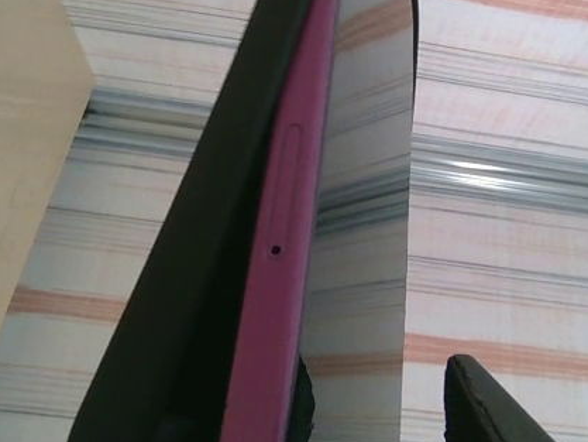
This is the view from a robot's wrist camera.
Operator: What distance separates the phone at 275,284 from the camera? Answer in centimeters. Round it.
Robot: About 7 centimeters
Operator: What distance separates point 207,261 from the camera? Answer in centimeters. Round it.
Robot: About 7 centimeters
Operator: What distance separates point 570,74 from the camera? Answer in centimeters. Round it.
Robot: About 58 centimeters
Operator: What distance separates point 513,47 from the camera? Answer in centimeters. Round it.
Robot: About 56 centimeters
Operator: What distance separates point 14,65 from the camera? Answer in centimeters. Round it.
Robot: About 54 centimeters
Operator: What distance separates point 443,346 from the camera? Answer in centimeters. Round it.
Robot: About 67 centimeters
